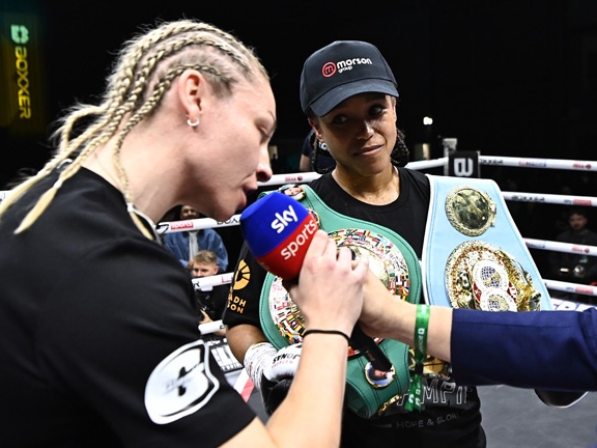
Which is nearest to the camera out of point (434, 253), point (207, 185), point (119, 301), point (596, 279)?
point (119, 301)

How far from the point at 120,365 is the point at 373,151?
845 mm

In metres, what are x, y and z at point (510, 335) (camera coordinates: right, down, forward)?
(0.34, 0.18, 1.09)

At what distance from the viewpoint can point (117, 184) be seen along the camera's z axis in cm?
84

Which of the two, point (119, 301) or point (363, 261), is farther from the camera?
point (363, 261)

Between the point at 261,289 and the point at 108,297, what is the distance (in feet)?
2.07

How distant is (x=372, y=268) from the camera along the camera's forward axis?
124 centimetres

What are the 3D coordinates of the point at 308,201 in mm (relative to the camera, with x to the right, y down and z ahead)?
(19, -44, 1318)

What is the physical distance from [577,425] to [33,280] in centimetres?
254

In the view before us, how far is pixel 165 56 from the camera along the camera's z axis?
35.5 inches

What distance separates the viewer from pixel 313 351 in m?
0.83

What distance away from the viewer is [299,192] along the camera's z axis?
51.8 inches

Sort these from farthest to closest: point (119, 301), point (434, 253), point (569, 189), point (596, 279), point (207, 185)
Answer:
point (569, 189) → point (596, 279) → point (434, 253) → point (207, 185) → point (119, 301)

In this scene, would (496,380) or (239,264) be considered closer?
(496,380)

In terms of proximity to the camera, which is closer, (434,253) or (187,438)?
(187,438)

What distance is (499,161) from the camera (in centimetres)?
411

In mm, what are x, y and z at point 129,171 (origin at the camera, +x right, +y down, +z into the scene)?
(-216, -67, 854)

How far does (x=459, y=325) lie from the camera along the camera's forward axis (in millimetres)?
1118

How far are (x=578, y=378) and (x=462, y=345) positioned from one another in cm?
18

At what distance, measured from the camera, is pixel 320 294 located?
2.92 ft

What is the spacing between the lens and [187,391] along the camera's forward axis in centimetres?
73

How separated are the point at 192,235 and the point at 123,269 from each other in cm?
275

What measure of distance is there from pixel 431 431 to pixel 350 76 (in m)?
0.71
